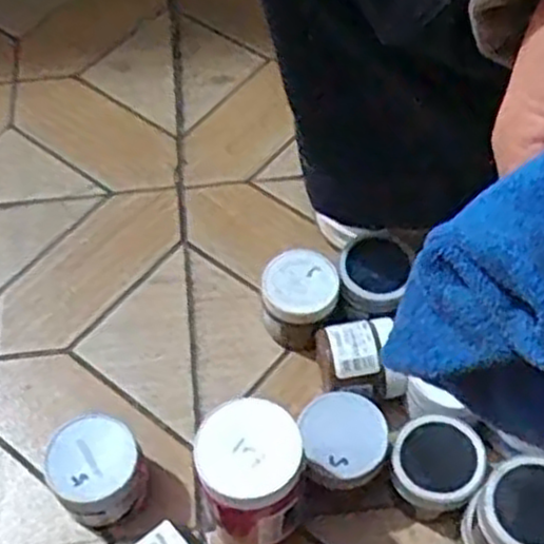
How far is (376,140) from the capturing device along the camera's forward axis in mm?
544

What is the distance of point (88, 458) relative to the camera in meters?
0.521

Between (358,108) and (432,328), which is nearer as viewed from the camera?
(432,328)

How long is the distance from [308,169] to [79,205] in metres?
0.242

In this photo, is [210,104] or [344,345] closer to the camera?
[344,345]

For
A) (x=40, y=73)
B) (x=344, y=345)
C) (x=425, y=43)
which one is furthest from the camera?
(x=40, y=73)

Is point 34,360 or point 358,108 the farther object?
point 34,360

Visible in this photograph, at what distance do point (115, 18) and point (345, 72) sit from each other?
1.417ft

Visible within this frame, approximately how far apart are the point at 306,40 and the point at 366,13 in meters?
0.038

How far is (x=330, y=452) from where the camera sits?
1.714 feet

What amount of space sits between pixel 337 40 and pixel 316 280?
0.584ft

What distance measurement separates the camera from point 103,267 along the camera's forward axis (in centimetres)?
66.8

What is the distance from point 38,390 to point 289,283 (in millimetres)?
198

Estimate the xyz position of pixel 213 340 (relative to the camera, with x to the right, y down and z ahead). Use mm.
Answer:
(-44, 51, 627)

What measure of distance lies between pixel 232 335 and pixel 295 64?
0.225 metres

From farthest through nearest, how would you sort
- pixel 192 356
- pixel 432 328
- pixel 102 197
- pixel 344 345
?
pixel 102 197 > pixel 192 356 > pixel 344 345 > pixel 432 328

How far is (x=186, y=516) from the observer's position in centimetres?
55.7

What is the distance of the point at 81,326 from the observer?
2.092ft

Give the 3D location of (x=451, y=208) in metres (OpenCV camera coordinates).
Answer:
(0.125, -0.044, 0.577)

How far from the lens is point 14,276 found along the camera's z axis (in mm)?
668

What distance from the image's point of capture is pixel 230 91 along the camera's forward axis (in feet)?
2.503

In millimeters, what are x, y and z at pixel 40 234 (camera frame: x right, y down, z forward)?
(-188, -30, 686)

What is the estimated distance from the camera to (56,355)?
2.050ft
